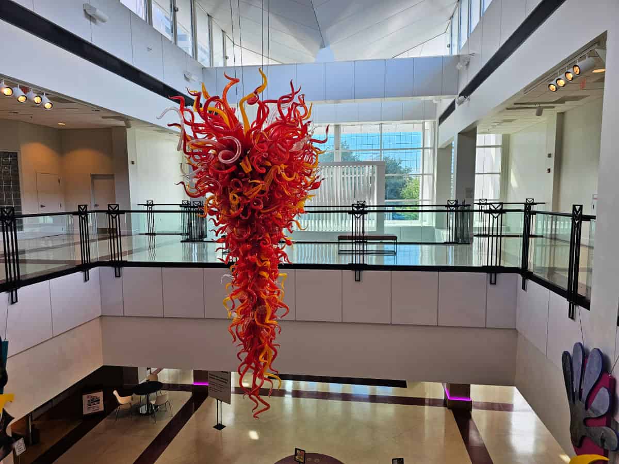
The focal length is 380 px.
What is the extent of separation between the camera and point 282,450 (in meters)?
8.05

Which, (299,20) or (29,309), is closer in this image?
(29,309)

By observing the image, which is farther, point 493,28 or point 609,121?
point 493,28

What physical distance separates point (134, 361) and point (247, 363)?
17.3 ft

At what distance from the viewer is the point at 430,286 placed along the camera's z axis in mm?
5789

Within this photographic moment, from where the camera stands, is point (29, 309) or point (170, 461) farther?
point (170, 461)

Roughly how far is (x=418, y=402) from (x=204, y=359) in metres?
6.35

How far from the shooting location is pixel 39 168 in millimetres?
11195

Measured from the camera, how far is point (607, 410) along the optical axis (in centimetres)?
313

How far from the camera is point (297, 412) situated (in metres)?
9.57

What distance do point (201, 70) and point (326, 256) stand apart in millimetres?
9321

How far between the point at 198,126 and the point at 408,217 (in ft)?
42.8

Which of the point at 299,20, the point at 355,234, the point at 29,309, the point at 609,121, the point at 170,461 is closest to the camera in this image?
the point at 609,121

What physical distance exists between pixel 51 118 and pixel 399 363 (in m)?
10.6

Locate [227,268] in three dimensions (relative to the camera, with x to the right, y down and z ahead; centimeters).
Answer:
(-132, 58, 612)

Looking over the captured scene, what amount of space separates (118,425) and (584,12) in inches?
466

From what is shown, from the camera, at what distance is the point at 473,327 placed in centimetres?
574

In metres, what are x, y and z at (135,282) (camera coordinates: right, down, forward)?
(-2.93, 0.86, 6.43)

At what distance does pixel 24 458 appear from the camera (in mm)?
8094

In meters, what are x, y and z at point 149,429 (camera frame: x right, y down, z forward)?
(-3.82, 4.72, 9.11)

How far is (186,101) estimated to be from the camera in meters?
11.5

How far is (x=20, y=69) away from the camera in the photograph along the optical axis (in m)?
6.29

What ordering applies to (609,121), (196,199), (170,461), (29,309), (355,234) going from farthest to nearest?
(196,199)
(170,461)
(355,234)
(29,309)
(609,121)
